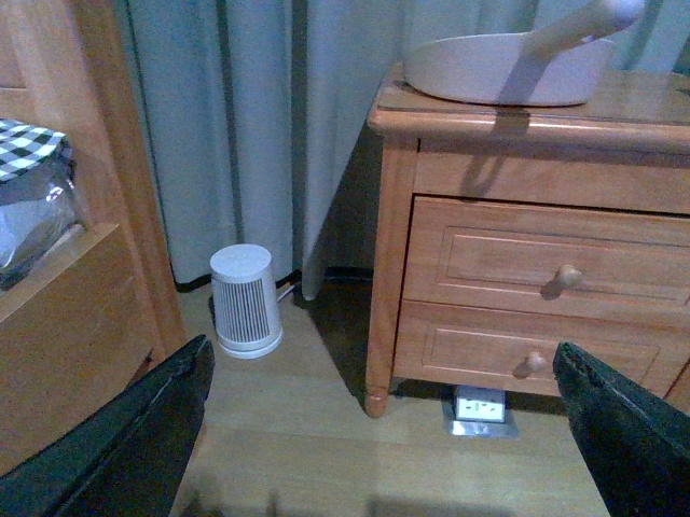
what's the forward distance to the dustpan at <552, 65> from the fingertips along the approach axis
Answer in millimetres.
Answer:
365 mm.
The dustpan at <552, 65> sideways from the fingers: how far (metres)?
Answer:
0.188 m to the right, more or less.
